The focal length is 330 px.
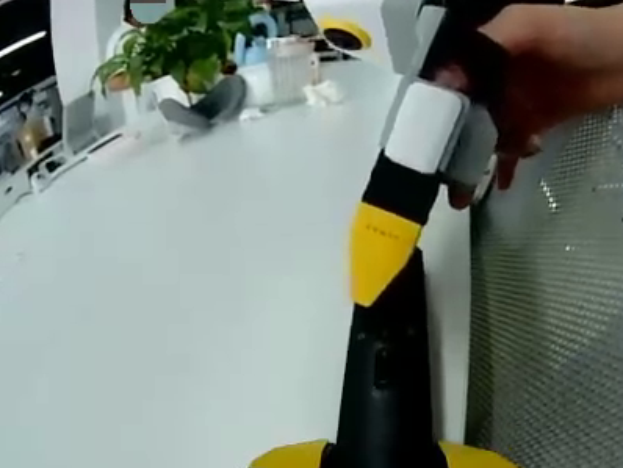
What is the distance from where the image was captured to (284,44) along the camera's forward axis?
0.54 m

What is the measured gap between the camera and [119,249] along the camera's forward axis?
0.929ft

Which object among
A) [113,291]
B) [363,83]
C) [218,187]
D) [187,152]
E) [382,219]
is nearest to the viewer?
[382,219]

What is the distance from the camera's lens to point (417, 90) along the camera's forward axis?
0.12 meters

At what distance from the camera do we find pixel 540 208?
0.17 metres

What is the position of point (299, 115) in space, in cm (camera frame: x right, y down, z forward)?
(-2.8, -20.5, 54.8)

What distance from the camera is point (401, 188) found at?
13.0 centimetres

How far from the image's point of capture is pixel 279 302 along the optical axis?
0.19 meters

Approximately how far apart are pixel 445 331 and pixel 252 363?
0.329 feet

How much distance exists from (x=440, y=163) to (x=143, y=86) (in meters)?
0.69

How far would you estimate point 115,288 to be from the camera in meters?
0.23

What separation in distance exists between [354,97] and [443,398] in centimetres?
60.3

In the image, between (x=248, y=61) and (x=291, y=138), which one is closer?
(x=291, y=138)

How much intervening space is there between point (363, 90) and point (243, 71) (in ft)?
0.86

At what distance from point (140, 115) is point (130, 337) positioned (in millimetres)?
1003

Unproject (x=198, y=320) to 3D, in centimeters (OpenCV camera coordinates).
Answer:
(-7.1, 4.9, 18.9)

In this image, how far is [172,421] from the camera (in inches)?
5.31

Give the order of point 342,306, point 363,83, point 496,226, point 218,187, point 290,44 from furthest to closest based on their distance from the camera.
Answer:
point 363,83, point 290,44, point 218,187, point 496,226, point 342,306

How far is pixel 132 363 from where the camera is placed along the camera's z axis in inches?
6.66

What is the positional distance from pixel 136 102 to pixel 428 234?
108.8 centimetres

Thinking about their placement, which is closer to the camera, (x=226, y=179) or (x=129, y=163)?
(x=226, y=179)

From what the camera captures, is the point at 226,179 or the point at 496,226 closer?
the point at 496,226

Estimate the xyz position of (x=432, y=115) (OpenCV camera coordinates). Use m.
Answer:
(0.046, -0.049, 0.120)
